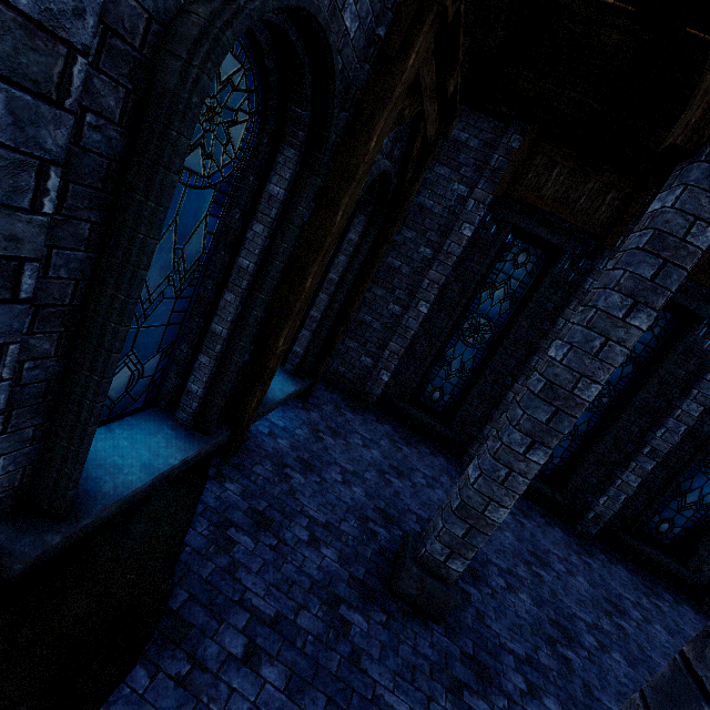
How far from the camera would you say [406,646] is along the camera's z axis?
151 inches

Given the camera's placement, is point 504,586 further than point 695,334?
No

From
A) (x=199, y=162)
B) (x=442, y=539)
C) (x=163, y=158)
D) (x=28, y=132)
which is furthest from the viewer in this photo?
(x=442, y=539)

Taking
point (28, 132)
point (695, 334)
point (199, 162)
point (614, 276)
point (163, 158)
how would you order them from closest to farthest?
point (28, 132) < point (163, 158) < point (199, 162) < point (614, 276) < point (695, 334)

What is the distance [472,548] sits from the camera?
4.07 metres

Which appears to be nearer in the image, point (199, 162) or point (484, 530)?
point (199, 162)

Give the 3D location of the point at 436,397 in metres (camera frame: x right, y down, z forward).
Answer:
(2.12, 1.11, 9.23)

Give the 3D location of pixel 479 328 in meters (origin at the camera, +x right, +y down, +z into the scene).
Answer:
(3.05, -0.64, 8.69)

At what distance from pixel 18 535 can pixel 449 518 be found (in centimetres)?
387

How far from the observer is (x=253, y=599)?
11.5 feet

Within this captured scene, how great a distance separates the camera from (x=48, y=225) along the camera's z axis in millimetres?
1774

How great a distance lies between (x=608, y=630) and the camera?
225 inches

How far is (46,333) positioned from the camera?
6.98 feet

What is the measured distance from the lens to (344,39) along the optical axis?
3.21 m

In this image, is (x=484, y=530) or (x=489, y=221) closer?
(x=484, y=530)

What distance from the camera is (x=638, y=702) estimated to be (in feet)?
4.07

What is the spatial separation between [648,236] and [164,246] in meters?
4.35

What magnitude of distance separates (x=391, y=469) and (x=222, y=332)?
179 inches

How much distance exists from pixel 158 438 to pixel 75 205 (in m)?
2.72

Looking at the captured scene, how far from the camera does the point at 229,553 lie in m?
3.83

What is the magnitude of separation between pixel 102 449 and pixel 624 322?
5.11 metres

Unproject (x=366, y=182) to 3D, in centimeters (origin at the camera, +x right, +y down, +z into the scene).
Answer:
(16, -231, 475)

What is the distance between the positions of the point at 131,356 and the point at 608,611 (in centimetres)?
843
